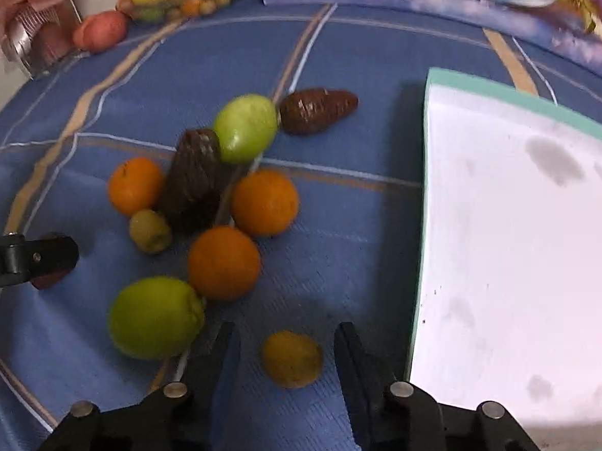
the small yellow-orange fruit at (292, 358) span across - 27 mm.
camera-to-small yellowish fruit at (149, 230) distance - 162 mm.
